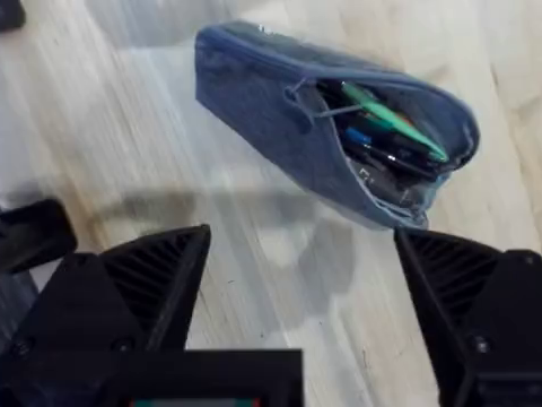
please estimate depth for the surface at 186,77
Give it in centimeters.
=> approx. 34.4 cm
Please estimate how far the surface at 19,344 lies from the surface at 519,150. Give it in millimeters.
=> approx. 439 mm
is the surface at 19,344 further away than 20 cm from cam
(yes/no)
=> no
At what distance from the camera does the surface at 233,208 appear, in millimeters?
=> approx. 359 mm
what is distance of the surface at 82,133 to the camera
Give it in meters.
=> approx. 0.335 m
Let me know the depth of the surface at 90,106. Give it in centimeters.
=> approx. 33.4 cm
